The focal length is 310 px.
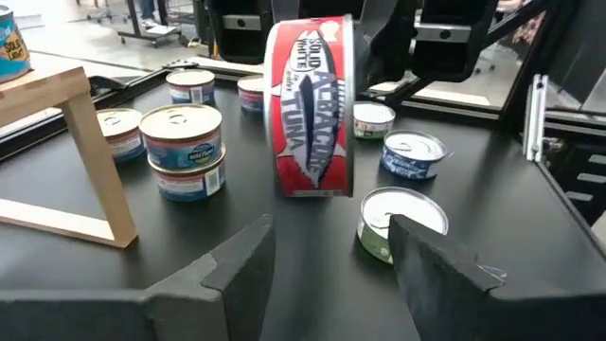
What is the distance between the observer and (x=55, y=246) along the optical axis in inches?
11.31

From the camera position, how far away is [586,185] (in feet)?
1.89

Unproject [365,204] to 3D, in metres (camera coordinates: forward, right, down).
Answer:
(0.318, 0.062, 0.032)

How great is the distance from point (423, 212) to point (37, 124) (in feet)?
1.79

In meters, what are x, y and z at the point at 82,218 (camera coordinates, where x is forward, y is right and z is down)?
(0.307, -0.225, 0.046)

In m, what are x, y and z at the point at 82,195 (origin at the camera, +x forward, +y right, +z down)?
(0.349, -0.256, 0.026)

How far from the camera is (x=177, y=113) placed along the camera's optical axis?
352mm

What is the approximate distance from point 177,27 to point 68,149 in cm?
454.7

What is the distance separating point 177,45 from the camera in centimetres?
403.4

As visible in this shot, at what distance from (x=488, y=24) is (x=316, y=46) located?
0.13 m

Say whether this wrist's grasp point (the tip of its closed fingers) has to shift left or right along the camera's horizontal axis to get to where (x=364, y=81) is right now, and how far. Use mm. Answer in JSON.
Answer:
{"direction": "right", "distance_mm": 22}

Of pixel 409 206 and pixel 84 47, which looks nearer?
pixel 409 206

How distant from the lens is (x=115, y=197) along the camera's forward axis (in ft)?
0.88

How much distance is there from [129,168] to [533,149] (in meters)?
0.60

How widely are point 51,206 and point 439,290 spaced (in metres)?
0.40

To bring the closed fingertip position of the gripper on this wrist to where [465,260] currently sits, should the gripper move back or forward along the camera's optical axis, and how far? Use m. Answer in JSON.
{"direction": "back", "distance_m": 0.040}

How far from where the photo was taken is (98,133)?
0.778ft

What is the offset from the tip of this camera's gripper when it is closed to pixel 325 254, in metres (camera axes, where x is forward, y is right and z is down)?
(0.191, 0.009, 0.060)

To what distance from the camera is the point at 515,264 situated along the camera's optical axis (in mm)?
303

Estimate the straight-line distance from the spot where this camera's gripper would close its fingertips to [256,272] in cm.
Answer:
4.0

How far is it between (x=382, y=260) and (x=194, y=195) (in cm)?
21.6

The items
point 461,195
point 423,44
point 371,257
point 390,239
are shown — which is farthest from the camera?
point 461,195

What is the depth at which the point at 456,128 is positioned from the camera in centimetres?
55.7

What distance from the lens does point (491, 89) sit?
10.462ft

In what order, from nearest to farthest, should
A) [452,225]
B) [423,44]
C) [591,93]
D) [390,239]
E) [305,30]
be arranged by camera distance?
[390,239]
[305,30]
[423,44]
[452,225]
[591,93]

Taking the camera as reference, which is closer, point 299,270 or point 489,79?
point 299,270

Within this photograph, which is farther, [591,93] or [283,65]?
[591,93]
